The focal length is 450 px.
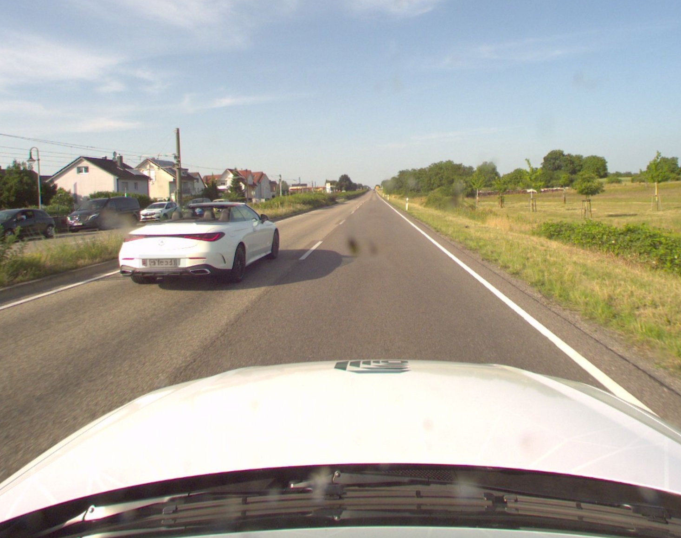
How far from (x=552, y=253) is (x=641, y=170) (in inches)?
1452

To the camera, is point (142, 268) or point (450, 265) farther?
point (450, 265)

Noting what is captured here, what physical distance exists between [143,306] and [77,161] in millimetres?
78853

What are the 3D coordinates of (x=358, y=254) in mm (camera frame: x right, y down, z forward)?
(486, -370, 11312)

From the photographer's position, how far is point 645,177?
38.6m

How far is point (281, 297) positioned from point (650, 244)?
976 cm

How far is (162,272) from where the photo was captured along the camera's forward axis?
605 cm

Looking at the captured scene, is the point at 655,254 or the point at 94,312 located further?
the point at 655,254

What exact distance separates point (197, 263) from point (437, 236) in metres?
10.6

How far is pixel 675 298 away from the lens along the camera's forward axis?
19.5 ft

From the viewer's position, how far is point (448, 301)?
6.42m

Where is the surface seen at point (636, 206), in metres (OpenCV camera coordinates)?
(30.89, -6.31, 44.77)

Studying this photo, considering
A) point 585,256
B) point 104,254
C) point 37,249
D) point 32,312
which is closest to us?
point 32,312

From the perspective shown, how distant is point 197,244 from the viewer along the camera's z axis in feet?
21.2

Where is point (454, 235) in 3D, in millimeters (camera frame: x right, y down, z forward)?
(3924, -1131, 15147)

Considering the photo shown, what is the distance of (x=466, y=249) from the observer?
39.9ft

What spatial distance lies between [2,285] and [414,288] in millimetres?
6507

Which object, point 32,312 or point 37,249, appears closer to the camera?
point 32,312

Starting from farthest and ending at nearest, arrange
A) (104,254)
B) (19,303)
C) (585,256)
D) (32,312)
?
(585,256) → (104,254) → (19,303) → (32,312)

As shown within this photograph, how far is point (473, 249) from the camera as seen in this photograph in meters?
12.1

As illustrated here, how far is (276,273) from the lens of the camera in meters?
9.06

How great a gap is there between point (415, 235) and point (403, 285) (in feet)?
28.8

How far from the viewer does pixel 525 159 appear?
136ft
